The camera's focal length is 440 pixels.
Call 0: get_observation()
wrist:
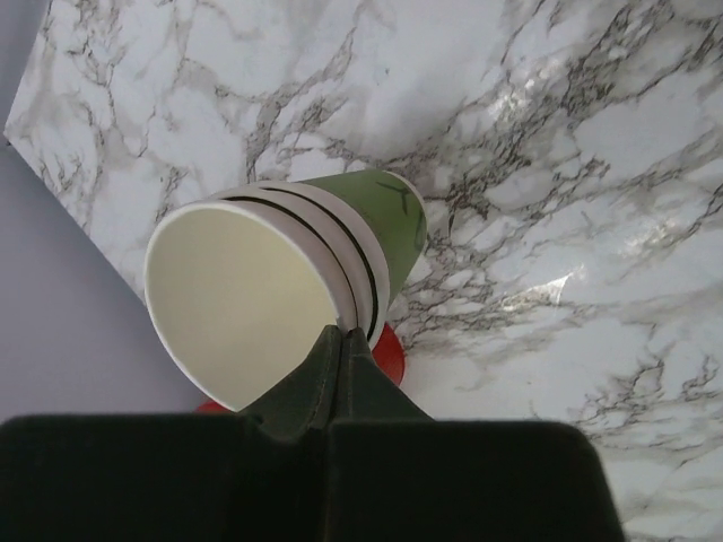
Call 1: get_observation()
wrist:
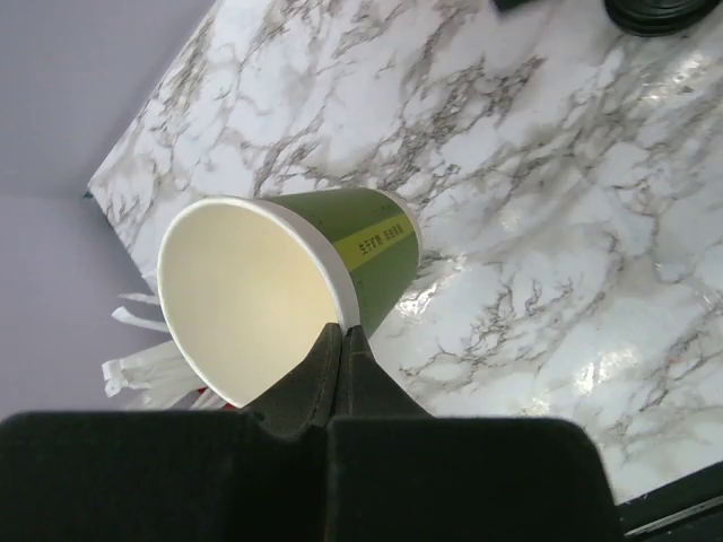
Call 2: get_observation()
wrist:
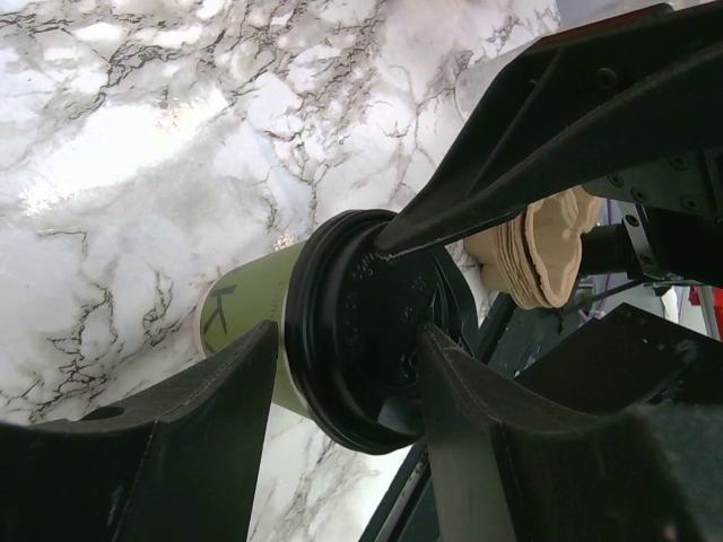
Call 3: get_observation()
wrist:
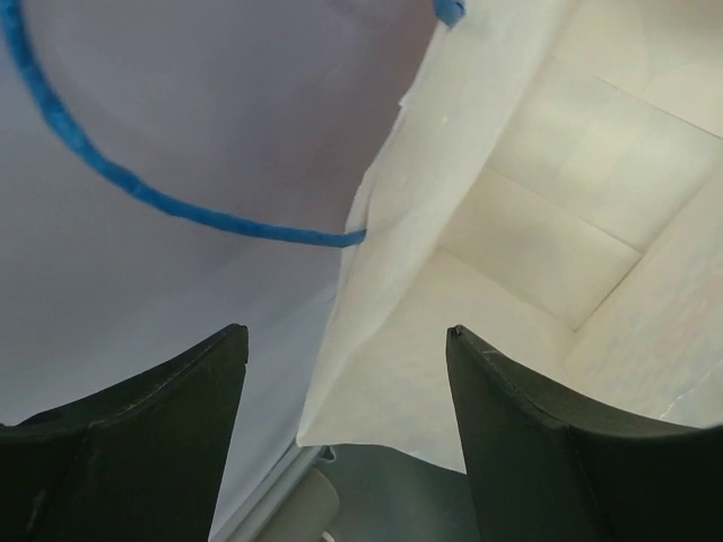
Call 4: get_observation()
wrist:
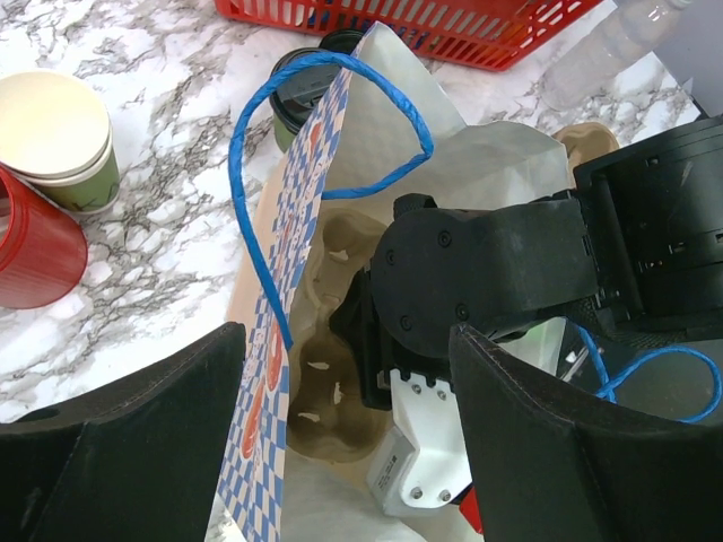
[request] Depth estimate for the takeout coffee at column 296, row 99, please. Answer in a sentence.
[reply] From the viewpoint of this photo, the takeout coffee at column 296, row 99 is 40.2 cm away.
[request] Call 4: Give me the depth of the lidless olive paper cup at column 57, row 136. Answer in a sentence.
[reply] The lidless olive paper cup at column 57, row 136 has a depth from the camera of 34.0 cm.
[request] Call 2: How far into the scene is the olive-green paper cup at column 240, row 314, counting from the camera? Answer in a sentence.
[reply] In camera coordinates, the olive-green paper cup at column 240, row 314 has a depth of 18.8 cm.
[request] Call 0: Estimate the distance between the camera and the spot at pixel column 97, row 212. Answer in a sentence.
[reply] The spot at pixel column 97, row 212 sits 44.4 cm from the camera.
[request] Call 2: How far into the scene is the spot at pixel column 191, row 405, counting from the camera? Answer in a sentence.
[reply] Judging by eye, the spot at pixel column 191, row 405 is 7.9 cm from the camera.
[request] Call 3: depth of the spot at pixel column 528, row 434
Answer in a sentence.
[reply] The z-distance from the camera to the spot at pixel column 528, row 434 is 7.4 cm.
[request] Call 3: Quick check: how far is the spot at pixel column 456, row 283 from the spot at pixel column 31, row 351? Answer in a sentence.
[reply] The actual distance between the spot at pixel column 456, row 283 and the spot at pixel column 31, row 351 is close to 32.5 cm.
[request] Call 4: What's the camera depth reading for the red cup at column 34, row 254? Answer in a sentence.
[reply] The red cup at column 34, row 254 sits 33.8 cm from the camera.
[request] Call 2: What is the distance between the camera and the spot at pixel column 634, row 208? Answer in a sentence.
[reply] The estimated depth of the spot at pixel column 634, row 208 from the camera is 16.1 cm.
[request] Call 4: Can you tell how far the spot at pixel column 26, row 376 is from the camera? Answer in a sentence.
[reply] The camera is separated from the spot at pixel column 26, row 376 by 41.7 cm.
